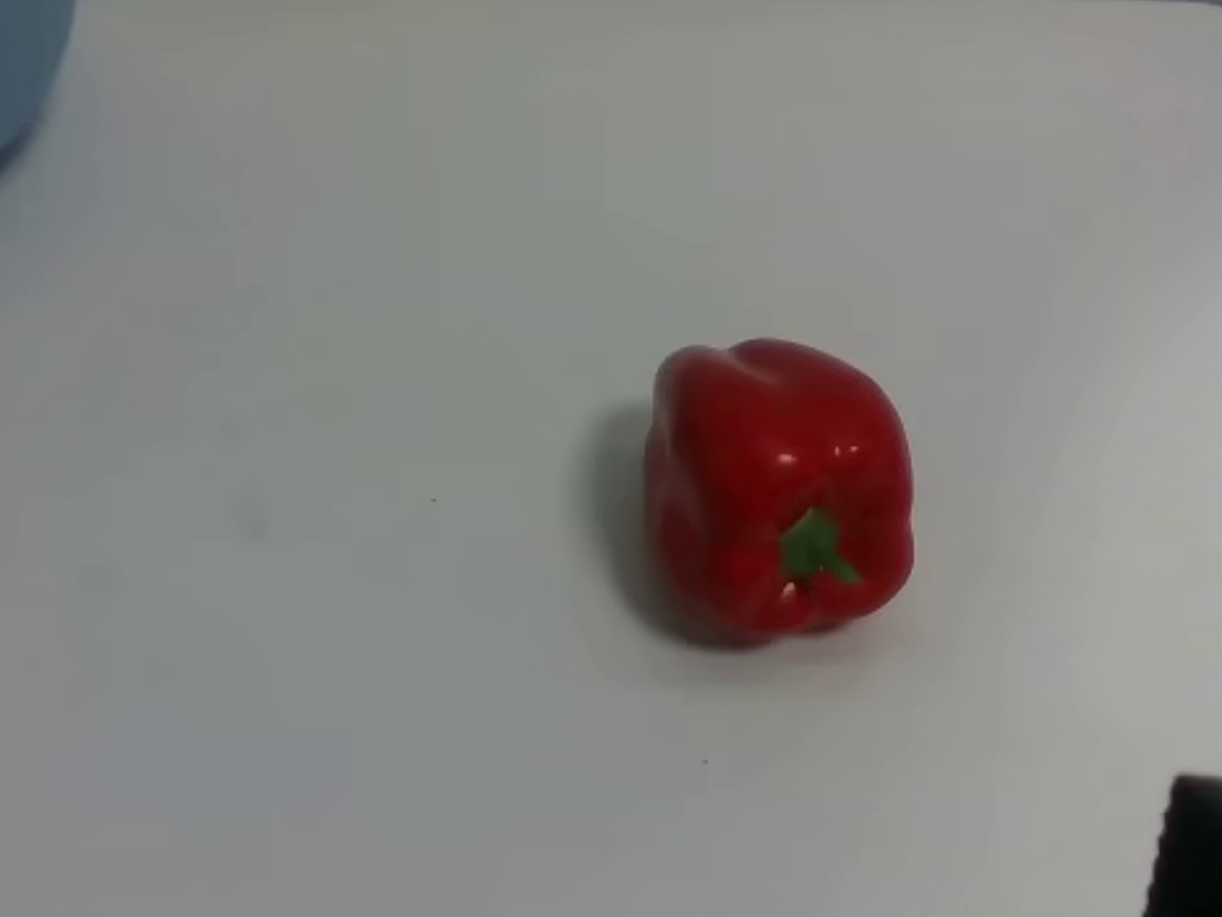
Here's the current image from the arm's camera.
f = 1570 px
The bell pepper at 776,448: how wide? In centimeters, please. Approximately 7.4 centimetres
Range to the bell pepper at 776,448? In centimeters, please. Approximately 42.1 centimetres
